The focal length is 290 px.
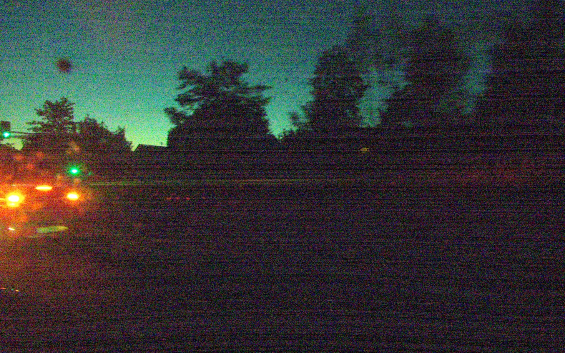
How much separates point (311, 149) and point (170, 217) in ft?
39.1

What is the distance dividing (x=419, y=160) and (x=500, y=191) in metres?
3.92

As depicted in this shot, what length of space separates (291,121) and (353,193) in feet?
28.8

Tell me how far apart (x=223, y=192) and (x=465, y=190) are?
13948mm

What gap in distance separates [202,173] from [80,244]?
13739 millimetres

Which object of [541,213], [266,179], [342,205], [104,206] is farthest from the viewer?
[104,206]

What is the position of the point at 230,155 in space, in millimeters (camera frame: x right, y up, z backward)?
(-4353, 2122, -24217)

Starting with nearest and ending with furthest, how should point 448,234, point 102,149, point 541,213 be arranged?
point 448,234
point 541,213
point 102,149

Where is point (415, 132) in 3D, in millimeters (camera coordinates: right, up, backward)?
(7505, 2667, -16372)

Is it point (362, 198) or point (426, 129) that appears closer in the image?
point (362, 198)

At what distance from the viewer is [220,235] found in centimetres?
850

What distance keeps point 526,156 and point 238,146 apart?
19.2 metres

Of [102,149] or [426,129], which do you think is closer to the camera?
[426,129]

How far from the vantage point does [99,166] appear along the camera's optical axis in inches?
1373

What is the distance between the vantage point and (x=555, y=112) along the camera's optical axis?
1349 cm

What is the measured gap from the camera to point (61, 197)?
7.53 m

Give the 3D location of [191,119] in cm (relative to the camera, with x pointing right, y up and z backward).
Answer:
(-729, 475, -2298)

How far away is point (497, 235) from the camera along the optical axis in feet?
29.4

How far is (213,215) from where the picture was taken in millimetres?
14017

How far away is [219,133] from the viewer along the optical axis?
2388 centimetres

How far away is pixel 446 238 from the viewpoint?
8.30 metres

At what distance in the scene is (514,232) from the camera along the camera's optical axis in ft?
30.8

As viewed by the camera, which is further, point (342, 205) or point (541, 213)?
point (342, 205)
